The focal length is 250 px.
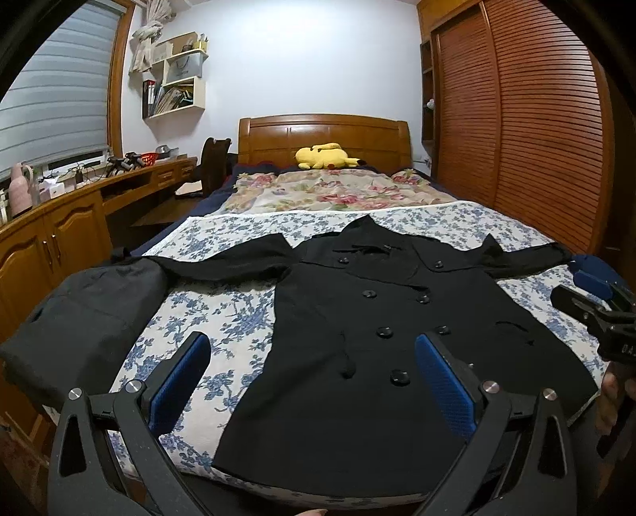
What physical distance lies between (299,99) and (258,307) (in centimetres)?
191.6

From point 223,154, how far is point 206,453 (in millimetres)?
1627

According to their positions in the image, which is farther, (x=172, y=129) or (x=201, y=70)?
(x=172, y=129)

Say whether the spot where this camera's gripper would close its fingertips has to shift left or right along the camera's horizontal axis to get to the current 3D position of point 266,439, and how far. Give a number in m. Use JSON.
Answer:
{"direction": "left", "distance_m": 0.038}

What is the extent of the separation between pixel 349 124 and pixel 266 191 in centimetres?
103.5

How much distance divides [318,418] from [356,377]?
0.066 metres

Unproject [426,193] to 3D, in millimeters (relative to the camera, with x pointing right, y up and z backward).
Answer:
(608, 398, -1162)

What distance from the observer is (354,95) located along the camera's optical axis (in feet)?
5.403

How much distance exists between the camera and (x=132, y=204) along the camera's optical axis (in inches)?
44.32

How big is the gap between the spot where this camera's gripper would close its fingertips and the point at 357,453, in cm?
13.2

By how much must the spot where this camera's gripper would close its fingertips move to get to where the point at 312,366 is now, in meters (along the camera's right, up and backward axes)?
(0.001, -0.074, -0.127)

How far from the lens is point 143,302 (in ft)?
1.092

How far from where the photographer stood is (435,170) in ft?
5.127

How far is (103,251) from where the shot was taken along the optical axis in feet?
2.719

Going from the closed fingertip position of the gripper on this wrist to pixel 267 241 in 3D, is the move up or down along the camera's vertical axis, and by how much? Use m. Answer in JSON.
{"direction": "up", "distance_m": 0.095}

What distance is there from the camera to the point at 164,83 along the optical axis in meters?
1.282

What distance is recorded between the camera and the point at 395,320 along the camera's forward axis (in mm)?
350

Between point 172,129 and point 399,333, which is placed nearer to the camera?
point 399,333

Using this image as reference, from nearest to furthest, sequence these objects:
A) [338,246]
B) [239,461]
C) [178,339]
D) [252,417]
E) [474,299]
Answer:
[239,461] → [252,417] → [178,339] → [474,299] → [338,246]

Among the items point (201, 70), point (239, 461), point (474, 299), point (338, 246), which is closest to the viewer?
point (239, 461)

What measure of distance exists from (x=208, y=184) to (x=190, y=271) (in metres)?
1.016

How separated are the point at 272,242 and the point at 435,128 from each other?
1638 mm

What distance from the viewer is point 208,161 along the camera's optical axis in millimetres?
1186

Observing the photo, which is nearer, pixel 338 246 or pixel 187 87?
pixel 338 246

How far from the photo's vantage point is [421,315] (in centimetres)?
35.5

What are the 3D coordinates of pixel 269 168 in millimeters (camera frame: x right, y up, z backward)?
(-302, 715, -1640)

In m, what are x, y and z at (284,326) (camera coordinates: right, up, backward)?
(-0.038, -0.080, -0.335)
